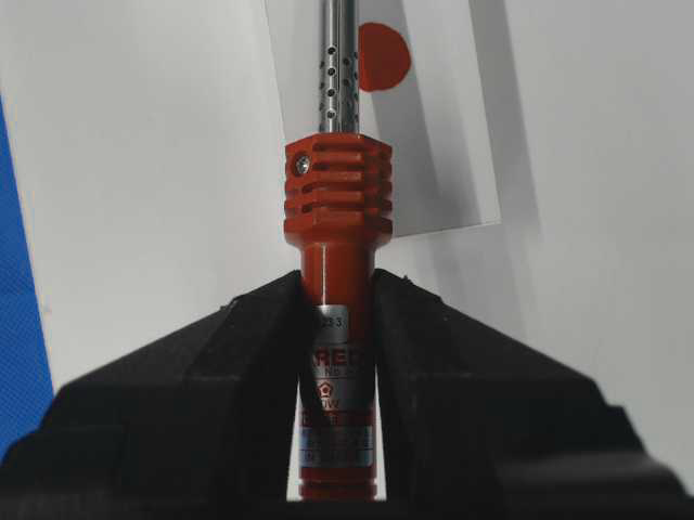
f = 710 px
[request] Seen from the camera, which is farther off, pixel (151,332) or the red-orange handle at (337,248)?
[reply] pixel (151,332)
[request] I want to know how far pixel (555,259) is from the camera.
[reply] ~0.206 m
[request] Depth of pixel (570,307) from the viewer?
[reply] ~0.206 m
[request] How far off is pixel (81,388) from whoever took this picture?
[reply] ~0.079 m
